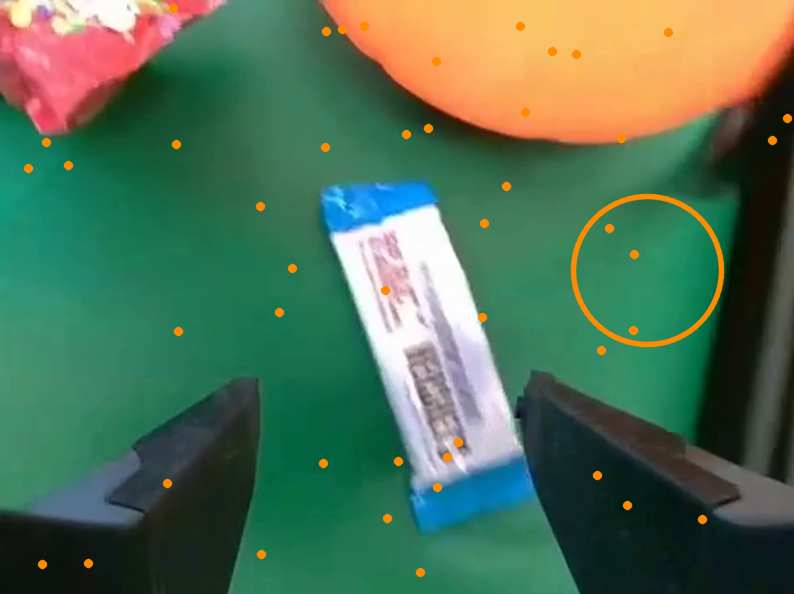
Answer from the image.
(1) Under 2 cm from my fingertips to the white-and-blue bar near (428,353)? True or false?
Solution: False
